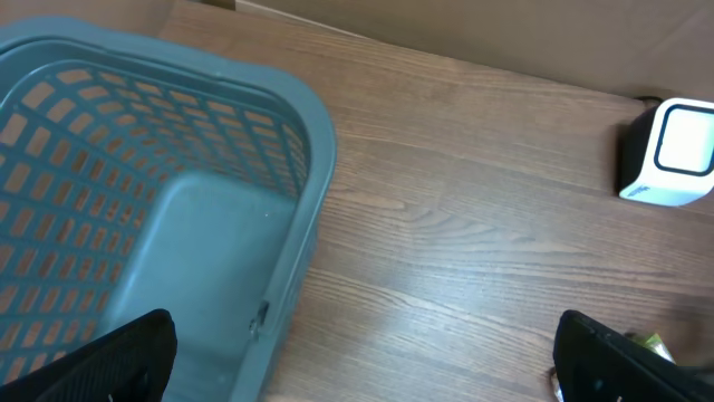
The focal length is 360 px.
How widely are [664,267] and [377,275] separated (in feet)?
1.283

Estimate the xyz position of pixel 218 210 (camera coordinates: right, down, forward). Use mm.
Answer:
(-200, 12, 514)

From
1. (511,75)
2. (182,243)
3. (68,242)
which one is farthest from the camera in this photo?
(511,75)

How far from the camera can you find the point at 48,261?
0.367m

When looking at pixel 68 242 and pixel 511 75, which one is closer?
pixel 68 242

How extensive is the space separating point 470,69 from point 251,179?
0.379m

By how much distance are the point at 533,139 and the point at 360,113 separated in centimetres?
26.4

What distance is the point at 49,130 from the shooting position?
1.086 feet

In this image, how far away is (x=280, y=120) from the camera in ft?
0.918

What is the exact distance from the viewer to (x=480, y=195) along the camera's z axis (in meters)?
0.522

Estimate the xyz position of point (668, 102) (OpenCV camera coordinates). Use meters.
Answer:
(0.393, -0.126, 0.454)

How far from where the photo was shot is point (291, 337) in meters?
0.479

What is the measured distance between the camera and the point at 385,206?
1.712 ft

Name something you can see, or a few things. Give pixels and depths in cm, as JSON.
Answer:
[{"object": "scanner", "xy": [675, 151], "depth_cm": 45.5}]

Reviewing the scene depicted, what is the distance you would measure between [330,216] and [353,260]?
0.234ft

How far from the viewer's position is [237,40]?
1.979ft

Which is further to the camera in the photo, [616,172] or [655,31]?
[616,172]

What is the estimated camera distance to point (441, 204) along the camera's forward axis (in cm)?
52.0
